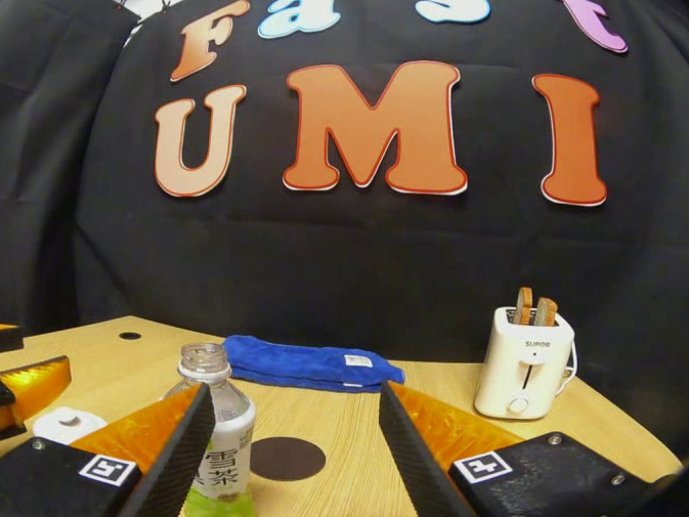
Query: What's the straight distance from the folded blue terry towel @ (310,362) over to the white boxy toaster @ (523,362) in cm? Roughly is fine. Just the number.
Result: 38
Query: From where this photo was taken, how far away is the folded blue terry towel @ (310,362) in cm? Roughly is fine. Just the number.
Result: 60
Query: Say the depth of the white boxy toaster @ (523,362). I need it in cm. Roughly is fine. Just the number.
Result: 39
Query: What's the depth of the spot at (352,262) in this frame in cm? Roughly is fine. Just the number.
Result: 64
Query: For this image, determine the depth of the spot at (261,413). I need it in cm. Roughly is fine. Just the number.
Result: 45
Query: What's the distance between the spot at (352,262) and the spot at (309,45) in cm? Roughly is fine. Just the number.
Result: 61
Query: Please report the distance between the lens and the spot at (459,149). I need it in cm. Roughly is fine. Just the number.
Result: 57
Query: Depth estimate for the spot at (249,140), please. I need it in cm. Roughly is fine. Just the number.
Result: 69
